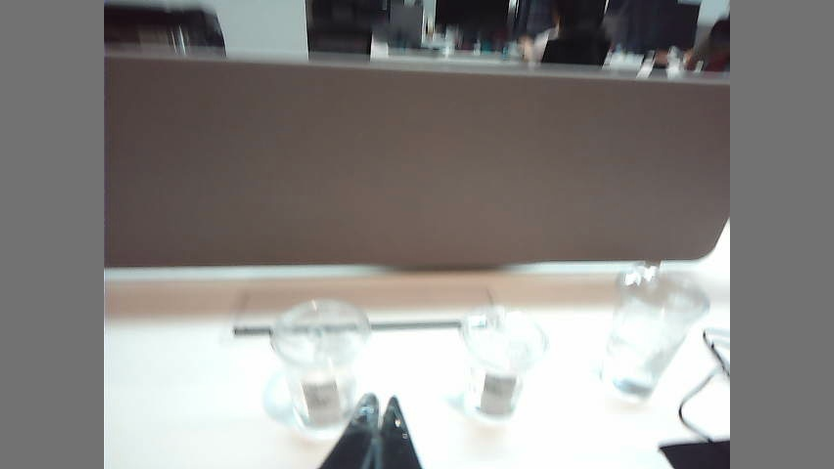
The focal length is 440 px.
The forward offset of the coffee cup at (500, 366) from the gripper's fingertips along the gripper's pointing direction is 26 cm.
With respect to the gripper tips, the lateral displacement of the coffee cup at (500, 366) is 8 cm to the right.
